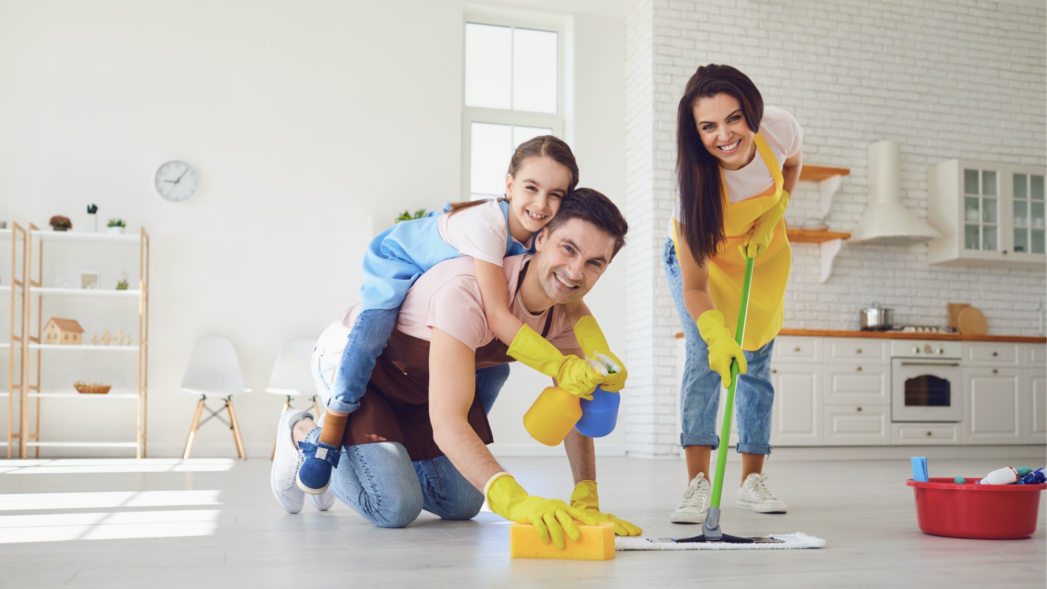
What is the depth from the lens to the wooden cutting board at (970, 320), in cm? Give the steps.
Opposite edges: (957, 320), (987, 320)
Physical size parallel to the image plane ~ 21.9 cm
Apparent size = 987 - 957 = 30 px
Focal length ~ 810 px
Distance from the camera = focal length * physical size / apparent size = 810 * 21.9 / 30 = 591.3 cm
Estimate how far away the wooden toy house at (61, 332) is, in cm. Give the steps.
Opposite edges: (43, 330), (83, 330)
Physical size parallel to the image plane ~ 23.2 cm
Apparent size = 83 - 43 = 40 px
Distance from the camera = focal length * physical size / apparent size = 810 * 23.2 / 40 = 469.8 cm
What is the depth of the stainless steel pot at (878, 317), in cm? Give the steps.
Opposite edges: (859, 317), (893, 317)
Physical size parallel to the image plane ~ 23.2 cm
Apparent size = 893 - 859 = 34 px
Distance from the camera = focal length * physical size / apparent size = 810 * 23.2 / 34 = 552.7 cm
